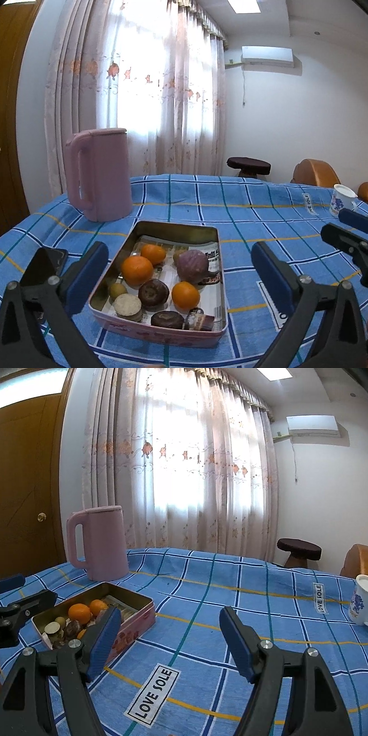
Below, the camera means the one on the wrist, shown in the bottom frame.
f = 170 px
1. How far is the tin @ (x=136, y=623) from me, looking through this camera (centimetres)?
26.0
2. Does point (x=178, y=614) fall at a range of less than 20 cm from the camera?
no
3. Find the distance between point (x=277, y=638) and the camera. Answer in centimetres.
25.4
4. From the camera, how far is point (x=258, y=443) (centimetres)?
178.6
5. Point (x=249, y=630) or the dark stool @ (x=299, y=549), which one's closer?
point (x=249, y=630)
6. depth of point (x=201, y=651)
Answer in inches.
9.5
